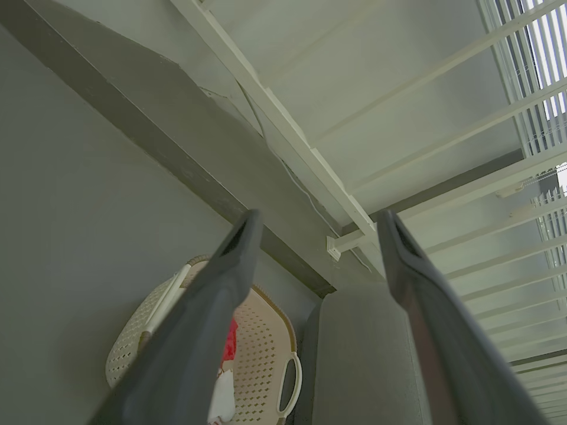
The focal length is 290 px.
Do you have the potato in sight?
No.
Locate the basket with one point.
(263,349)
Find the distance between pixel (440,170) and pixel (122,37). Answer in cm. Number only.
107.7
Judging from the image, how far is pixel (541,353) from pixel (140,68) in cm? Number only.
203.8
